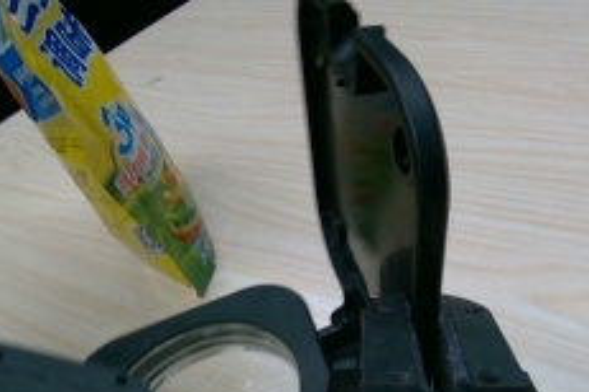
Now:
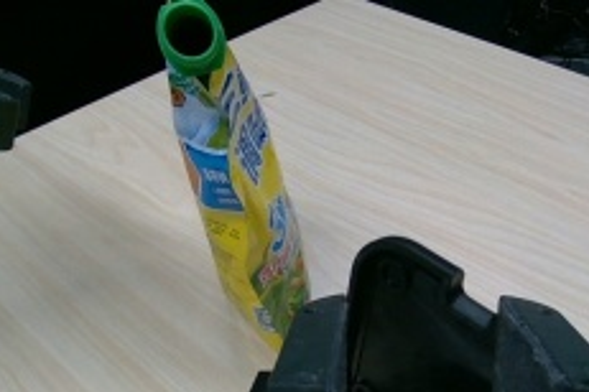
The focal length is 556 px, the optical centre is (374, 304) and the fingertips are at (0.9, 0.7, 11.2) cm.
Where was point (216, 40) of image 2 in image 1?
out of view
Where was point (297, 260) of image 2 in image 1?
[163, 173]
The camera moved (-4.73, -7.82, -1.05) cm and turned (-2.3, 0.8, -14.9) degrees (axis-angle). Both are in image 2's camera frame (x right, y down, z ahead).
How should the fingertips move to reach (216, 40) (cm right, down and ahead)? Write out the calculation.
In image 1: out of view, so can't triangulate
Estimated depth ≈ 17.9 cm
Right of the camera = (x - centre x) * depth / focal length = (216 - 374) * 17.9 / 556 = -5.1 cm
Down from the camera = (y - centre y) * depth / focal length = (40 - 304) * 17.9 / 556 = -8.5 cm
Offset = (right, down, depth) - fingertips = (-5.1, -8.5, 17.9) - (0.9, 0.7, 11.2) = (-6.0, -9.2, 6.7) cm
Between the fingers? no
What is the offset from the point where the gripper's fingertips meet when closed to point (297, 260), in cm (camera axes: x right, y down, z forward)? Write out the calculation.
In image 1: (163, 173)
Lens distortion: small
Without the rotation = (163, 173) rotated by (2.3, -0.8, 14.9) degrees = (196, 97)
Shift in y = 97 - 260 = -163 px
Pixels from centre = 97 - 304 = -207 px
Depth = (focal length * move down - pixels from centre * move ahead) / shift = (556 * (-7.82) - (-207) * (-1.05)) / (-163) = (-4347.92 - 217.35) / (-163) = -4565.27 / (-163) = 28.0 cm
Right of the camera = (x - centre x) * depth / focal length = (297 - 374) * 28.0 / 556 = -3.9 cm
Down from the camera = (y - centre y) * depth / focal length = (260 - 304) * 28.0 / 556 = -2.2 cm
Offset = (right, down, depth) - fingertips = (-3.9, -2.2, 28.0) - (0.9, 0.7, 11.2) = (-4.8, -2.9, 16.8) cm
Between the fingers? no
